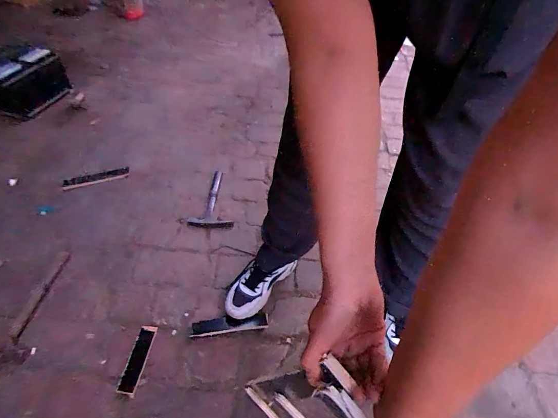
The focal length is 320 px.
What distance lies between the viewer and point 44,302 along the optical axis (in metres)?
0.89

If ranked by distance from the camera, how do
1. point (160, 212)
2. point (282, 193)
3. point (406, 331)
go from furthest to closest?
point (160, 212) → point (282, 193) → point (406, 331)

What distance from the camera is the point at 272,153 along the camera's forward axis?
4.449 ft

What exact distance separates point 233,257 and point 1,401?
63.9cm

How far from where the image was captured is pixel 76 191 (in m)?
1.12

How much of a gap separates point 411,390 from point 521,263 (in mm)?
134

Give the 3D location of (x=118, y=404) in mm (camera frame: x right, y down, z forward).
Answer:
(-368, 447, 723)

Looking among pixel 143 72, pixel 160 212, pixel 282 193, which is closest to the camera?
pixel 282 193

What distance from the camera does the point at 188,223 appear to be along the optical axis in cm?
108.0

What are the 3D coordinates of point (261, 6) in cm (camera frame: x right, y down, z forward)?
(-12.8, -142.8, 226.9)

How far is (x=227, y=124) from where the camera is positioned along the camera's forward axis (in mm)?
1447

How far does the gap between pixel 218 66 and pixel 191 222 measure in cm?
138.1

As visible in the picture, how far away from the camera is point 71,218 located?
1.04 meters

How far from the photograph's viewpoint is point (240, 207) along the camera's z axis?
1.15 metres

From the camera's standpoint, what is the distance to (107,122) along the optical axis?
1625mm

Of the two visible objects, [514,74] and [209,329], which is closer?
[514,74]

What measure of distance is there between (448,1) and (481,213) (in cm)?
34.6

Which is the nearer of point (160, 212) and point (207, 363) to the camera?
point (207, 363)

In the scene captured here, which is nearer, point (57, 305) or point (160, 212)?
point (57, 305)

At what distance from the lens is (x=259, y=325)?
871mm

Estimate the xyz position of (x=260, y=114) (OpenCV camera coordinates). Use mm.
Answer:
(-91, -448, 1528)

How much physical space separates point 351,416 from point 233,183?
990 millimetres

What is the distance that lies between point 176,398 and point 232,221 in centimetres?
54.5
